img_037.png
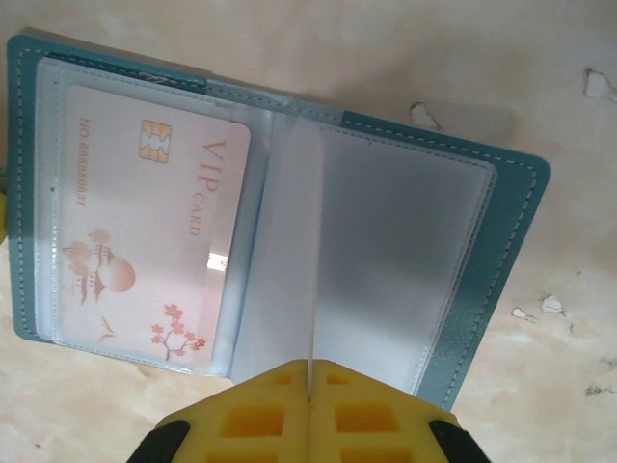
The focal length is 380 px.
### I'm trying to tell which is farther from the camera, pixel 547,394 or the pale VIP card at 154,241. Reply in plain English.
Pixel 547,394.

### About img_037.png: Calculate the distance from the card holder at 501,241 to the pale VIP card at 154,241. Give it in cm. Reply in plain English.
They're about 11.0 centimeters apart.

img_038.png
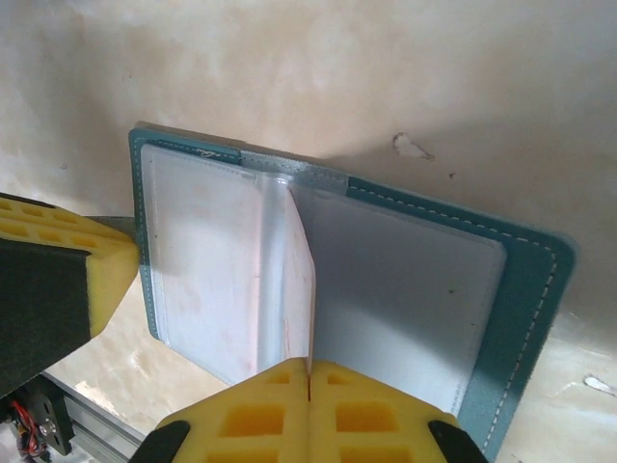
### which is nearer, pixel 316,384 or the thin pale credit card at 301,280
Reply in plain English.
Pixel 316,384 sits closer.

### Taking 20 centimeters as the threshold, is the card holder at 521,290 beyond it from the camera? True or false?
False

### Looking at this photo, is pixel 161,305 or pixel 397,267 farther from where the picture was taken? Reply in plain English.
Probably pixel 161,305.

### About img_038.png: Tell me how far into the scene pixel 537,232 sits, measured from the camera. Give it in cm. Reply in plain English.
The depth is 9.2 centimeters.

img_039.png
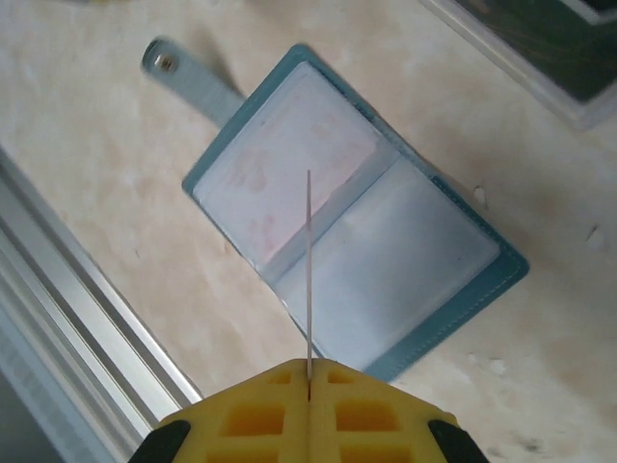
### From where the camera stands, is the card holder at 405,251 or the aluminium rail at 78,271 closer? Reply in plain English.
The card holder is closer to the camera.

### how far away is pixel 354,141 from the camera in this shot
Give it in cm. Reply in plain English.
Maybe 18.6 centimeters.

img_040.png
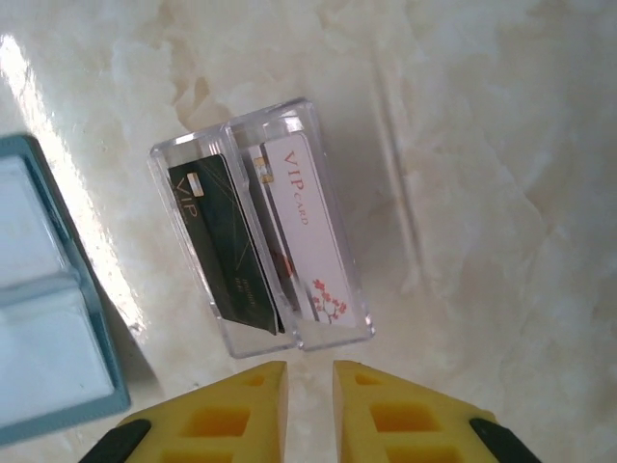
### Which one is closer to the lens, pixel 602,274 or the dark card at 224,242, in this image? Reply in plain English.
The dark card at 224,242 is the nearer one.

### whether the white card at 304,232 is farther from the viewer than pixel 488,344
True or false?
False

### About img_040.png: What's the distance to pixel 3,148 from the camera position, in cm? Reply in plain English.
18.4 centimeters, roughly.

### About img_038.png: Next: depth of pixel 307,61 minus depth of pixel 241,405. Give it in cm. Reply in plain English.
Pixel 307,61 is 4.0 centimeters farther back.

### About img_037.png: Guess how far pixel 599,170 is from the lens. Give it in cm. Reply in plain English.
The depth is 11.9 centimeters.

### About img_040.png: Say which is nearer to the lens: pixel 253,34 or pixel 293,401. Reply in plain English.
Pixel 253,34 is closest.

